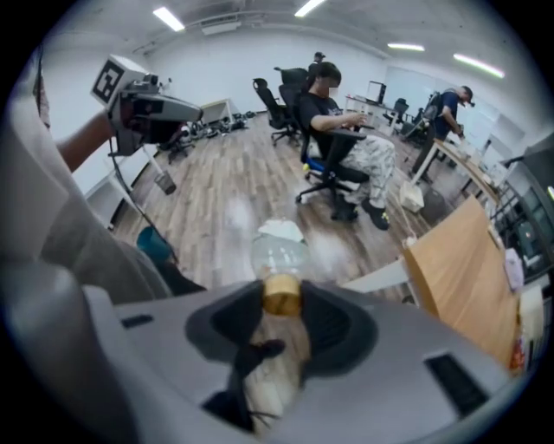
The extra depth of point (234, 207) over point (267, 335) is 62cm.
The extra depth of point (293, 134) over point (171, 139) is 195cm.
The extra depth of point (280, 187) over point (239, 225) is 27cm.
